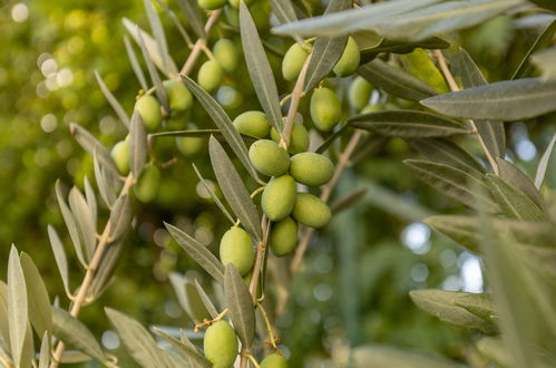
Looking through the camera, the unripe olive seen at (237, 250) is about 467 millimetres away.
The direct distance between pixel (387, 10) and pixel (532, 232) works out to 92 millimetres.
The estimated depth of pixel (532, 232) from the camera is 353 millimetres.
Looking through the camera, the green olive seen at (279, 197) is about 463 millimetres away.
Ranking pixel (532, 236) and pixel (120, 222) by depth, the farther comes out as pixel (120, 222).
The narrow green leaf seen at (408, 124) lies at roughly 524 millimetres from the camera.
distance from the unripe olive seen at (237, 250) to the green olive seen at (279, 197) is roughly 29 millimetres
